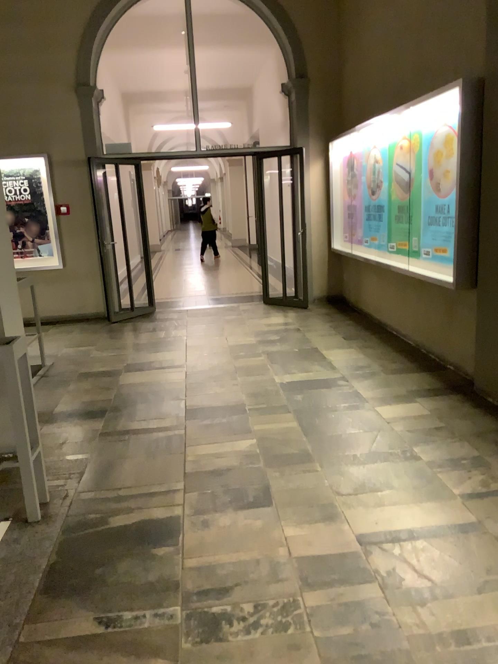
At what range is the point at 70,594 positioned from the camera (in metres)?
2.15

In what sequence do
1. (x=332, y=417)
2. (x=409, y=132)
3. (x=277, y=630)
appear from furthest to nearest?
(x=409, y=132)
(x=332, y=417)
(x=277, y=630)

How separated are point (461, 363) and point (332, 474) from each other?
1804mm

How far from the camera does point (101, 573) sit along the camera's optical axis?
7.42 ft

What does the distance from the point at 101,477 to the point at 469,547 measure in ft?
6.26

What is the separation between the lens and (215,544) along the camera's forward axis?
2408mm

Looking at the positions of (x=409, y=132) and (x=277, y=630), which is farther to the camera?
(x=409, y=132)

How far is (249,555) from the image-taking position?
7.62 ft

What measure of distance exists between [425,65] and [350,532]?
154 inches

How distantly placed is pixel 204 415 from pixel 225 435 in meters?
0.40

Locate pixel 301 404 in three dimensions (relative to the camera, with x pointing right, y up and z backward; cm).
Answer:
(38, -58, -398)

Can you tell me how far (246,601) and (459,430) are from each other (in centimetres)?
192

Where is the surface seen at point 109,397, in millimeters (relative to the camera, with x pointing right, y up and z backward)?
(-1101, -572, -4344)

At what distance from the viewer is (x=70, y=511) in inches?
107

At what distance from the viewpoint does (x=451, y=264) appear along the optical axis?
13.5 feet

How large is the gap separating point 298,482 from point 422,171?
3166 mm

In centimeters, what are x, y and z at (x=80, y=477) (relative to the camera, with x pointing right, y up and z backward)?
(-94, -85, -306)

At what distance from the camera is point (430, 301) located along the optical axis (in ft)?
15.4

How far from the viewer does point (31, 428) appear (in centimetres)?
268

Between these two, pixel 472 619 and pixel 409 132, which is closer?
pixel 472 619

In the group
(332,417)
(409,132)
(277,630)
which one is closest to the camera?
(277,630)

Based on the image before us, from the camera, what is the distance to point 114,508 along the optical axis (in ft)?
8.98

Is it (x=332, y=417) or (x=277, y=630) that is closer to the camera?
(x=277, y=630)
